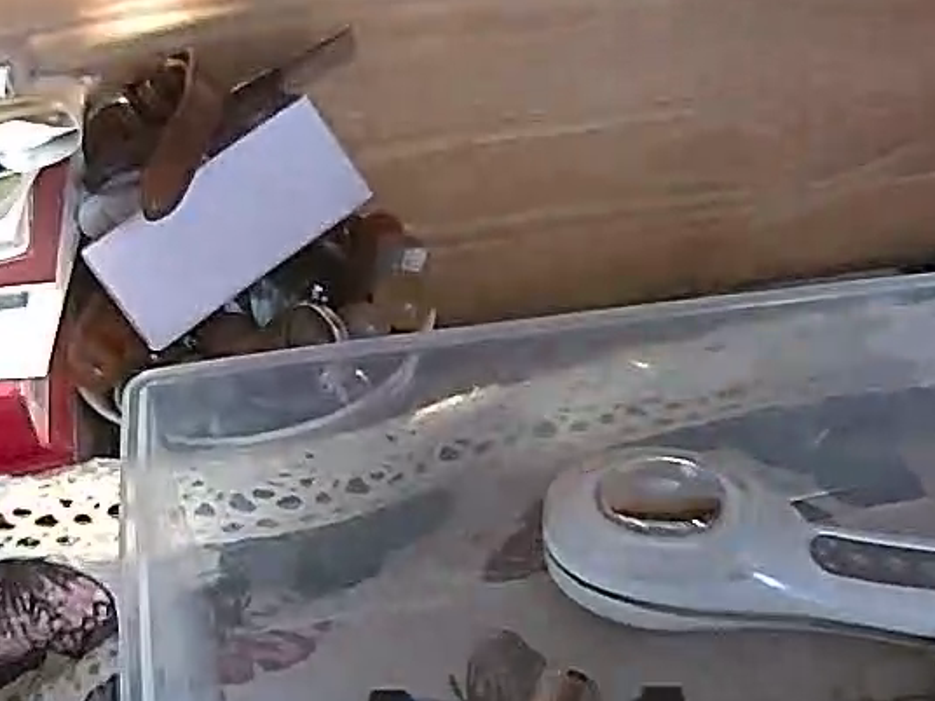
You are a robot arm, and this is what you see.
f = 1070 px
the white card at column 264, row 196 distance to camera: 26.2cm
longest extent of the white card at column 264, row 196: 7.0cm
